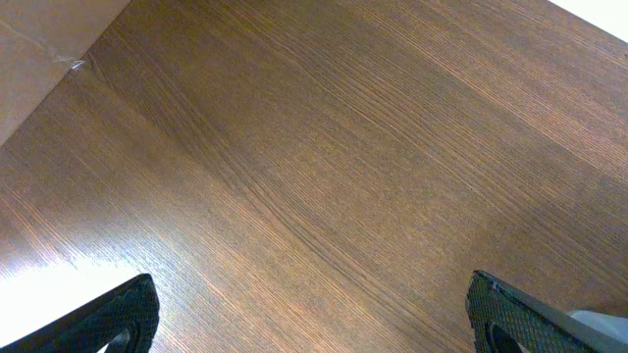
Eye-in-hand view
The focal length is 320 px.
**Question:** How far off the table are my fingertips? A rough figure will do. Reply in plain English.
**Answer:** I'd estimate 0.27 m.

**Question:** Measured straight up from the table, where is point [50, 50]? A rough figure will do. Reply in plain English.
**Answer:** It's 0.03 m up.

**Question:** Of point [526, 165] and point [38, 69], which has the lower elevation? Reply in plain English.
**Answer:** It's point [526, 165].

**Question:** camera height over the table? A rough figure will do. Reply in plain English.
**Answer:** The camera is at 0.37 m.

